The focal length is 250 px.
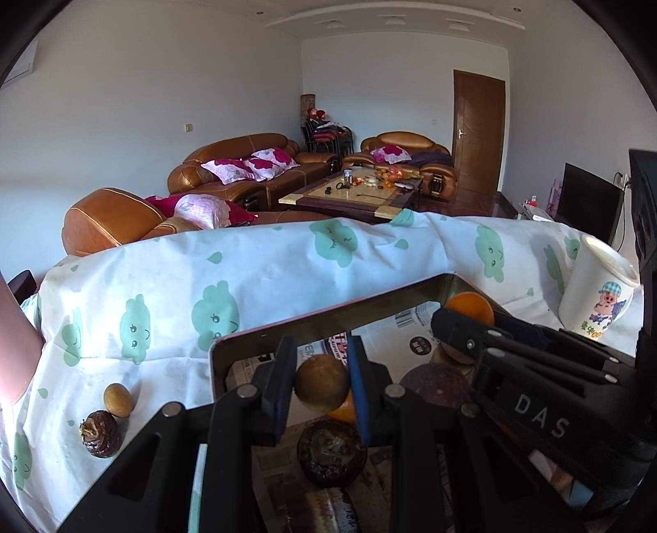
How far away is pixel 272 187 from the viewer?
7.097 ft

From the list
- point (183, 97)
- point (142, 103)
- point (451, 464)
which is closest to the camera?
point (451, 464)

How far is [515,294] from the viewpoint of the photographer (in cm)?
22.2

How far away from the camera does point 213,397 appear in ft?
0.366

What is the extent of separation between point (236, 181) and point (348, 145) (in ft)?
8.291

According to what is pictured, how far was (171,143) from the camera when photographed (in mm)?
1935

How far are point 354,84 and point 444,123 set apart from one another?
1.620m

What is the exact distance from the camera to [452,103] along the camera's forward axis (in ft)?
9.295

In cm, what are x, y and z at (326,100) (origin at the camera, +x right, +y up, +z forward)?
(9.7, 314.2, 355.8)

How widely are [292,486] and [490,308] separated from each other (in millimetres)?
155

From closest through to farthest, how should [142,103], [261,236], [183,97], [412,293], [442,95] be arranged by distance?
[412,293] < [261,236] < [142,103] < [183,97] < [442,95]

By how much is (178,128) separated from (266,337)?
110.11 inches

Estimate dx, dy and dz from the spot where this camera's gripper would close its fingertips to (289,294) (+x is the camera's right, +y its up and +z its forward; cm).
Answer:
(-2.6, 2.3, 7.6)

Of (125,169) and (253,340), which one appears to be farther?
(125,169)

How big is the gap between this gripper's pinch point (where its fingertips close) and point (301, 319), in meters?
0.034

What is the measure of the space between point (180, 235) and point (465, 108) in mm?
4464

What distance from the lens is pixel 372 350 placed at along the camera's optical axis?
184 millimetres

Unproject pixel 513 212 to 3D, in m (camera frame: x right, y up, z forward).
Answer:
(2.635, 0.937, 2.604)

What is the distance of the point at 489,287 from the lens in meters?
0.225

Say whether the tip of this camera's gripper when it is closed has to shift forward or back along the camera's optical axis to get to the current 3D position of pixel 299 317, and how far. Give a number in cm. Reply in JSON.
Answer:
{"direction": "forward", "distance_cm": 2.9}

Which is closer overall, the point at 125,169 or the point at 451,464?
the point at 451,464

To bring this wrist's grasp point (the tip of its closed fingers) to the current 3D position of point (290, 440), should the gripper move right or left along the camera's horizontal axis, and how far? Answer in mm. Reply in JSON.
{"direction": "left", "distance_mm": 18}

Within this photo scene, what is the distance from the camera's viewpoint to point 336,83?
332.9 centimetres

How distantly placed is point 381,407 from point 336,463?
2.25 inches

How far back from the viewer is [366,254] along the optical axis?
21.5 cm

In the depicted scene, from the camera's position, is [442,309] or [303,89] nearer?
[442,309]

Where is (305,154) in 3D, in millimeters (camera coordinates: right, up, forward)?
(-221, 1769, 3207)
